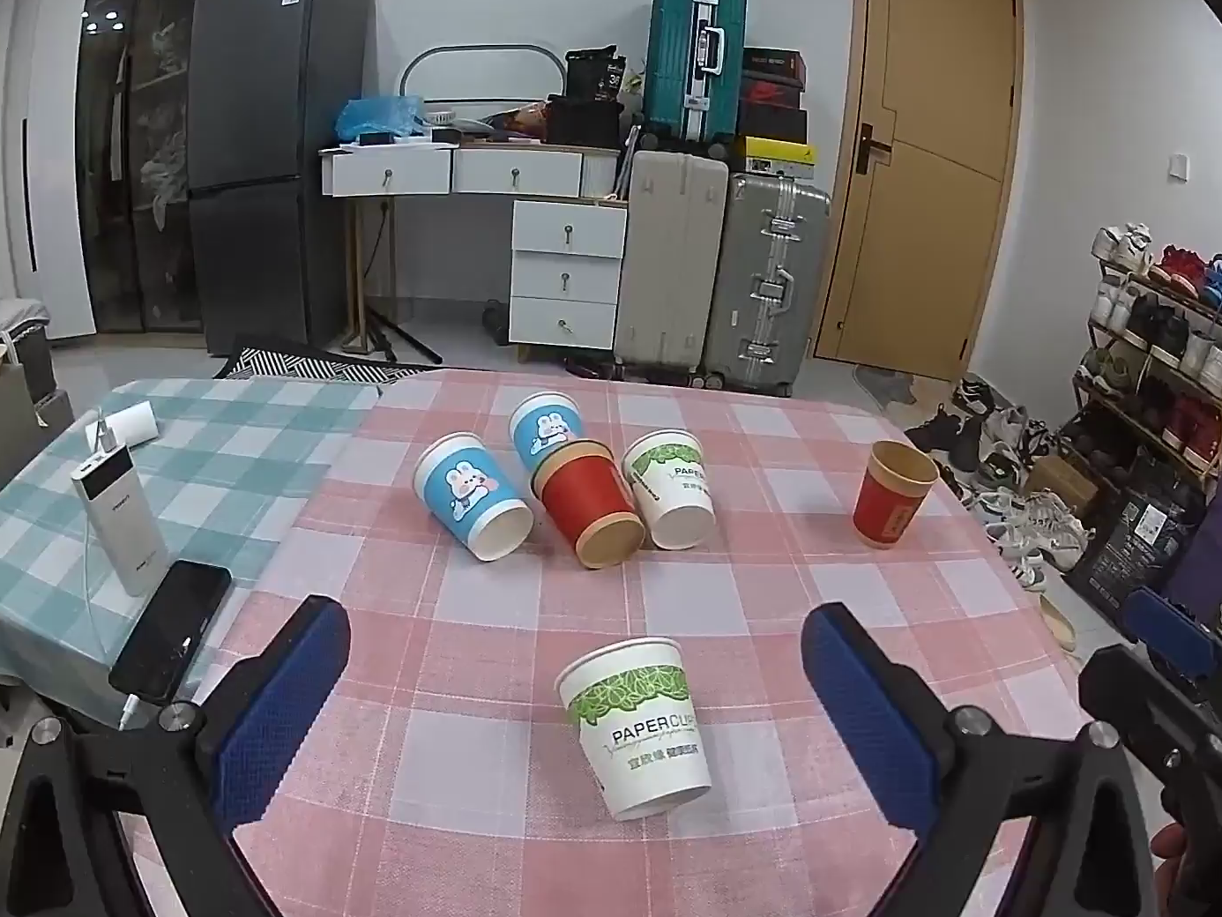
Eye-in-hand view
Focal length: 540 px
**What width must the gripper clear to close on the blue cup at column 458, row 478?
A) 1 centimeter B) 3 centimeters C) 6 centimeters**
C)

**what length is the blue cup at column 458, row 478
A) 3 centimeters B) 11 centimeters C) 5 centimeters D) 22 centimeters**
B)

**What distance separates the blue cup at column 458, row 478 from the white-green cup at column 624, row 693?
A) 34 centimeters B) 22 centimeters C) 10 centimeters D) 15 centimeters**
B)

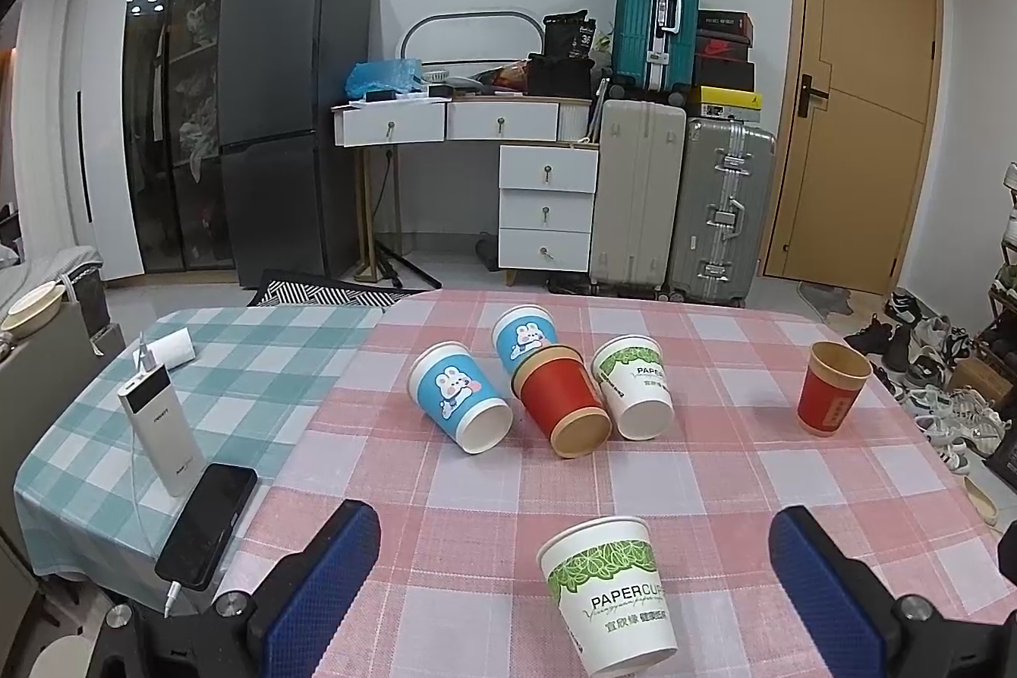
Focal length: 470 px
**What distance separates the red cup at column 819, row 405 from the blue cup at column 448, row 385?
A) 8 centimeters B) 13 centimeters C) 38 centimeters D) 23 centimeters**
C)

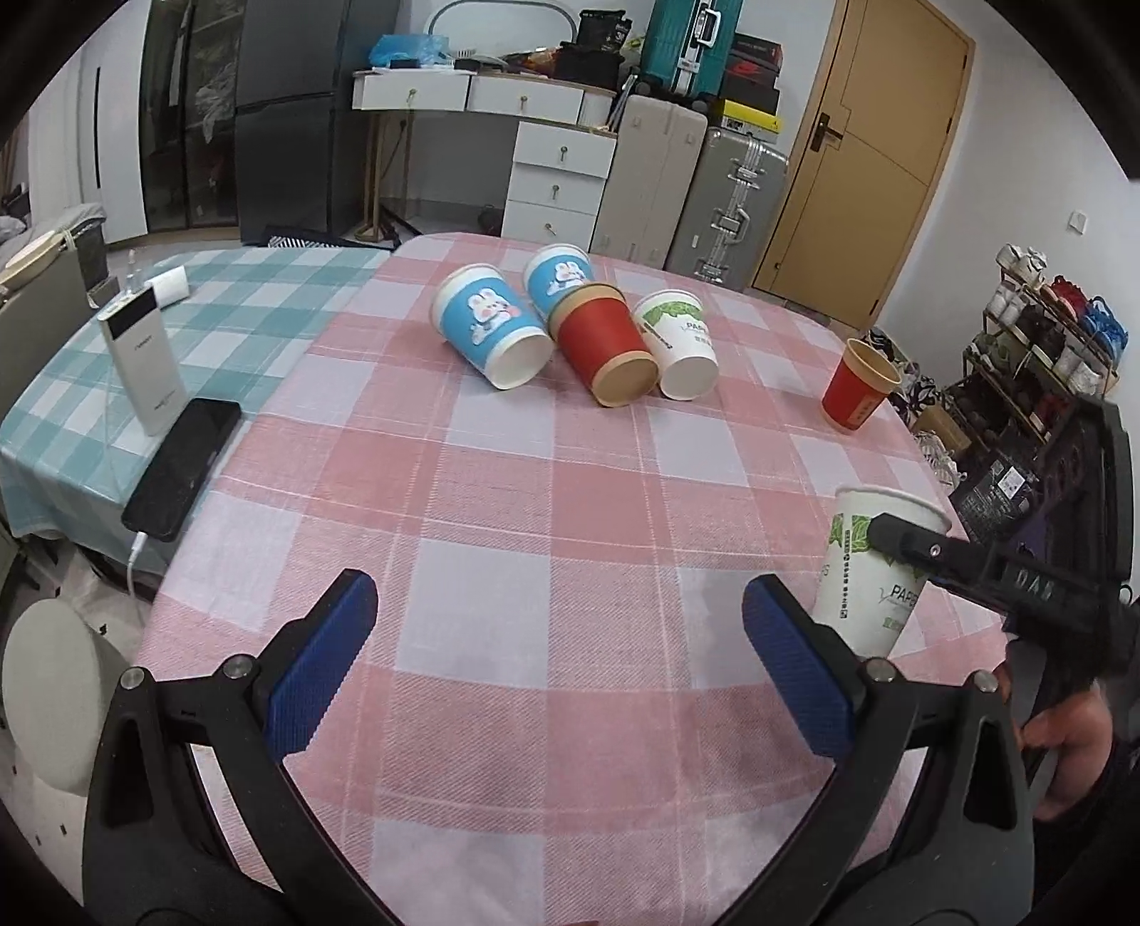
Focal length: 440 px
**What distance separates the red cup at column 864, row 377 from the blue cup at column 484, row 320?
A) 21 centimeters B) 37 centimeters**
B)

